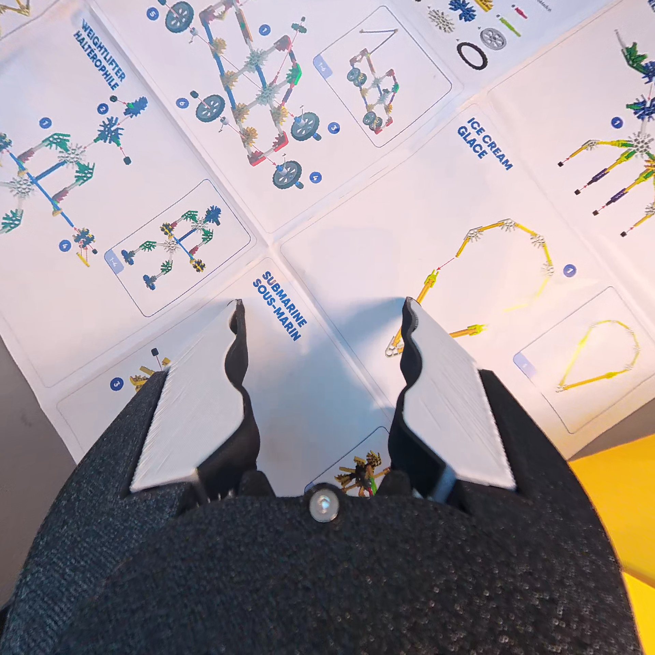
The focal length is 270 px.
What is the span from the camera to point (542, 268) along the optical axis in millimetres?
151

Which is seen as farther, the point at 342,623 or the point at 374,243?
the point at 374,243

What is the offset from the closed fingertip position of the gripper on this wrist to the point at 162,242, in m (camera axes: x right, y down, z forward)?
(-0.093, -0.033, 0.002)

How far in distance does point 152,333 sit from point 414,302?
140mm

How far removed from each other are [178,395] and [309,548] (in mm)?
55

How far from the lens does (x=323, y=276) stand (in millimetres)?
152

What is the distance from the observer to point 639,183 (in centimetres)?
15.3

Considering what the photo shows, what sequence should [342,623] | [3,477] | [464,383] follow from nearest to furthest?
1. [342,623]
2. [464,383]
3. [3,477]

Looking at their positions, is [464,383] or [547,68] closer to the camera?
[464,383]

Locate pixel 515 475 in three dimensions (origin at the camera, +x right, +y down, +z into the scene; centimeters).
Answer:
(4.1, 3.3, 6.0)

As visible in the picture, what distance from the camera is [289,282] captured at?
0.153 m

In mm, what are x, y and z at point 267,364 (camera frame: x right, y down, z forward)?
(-33, 20, 150)

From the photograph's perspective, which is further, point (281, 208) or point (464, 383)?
point (281, 208)

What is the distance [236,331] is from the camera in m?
0.112

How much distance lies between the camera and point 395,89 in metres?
0.158

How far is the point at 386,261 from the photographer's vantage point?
152mm

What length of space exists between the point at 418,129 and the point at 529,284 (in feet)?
0.351

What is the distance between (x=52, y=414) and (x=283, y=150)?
0.194 meters

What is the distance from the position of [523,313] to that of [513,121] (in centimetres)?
10.9

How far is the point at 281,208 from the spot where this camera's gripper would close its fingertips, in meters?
0.058

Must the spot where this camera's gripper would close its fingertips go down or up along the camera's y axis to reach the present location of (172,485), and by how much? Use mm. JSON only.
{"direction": "down", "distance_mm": 48}

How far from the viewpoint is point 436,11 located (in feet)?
0.526

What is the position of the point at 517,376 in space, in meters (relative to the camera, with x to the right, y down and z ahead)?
(0.102, 0.026, 0.147)

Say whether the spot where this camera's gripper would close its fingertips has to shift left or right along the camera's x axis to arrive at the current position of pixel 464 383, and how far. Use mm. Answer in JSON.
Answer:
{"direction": "right", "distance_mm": 42}

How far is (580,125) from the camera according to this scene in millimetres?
155

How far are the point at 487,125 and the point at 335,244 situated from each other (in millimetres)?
110

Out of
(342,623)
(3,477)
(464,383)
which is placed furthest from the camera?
(3,477)
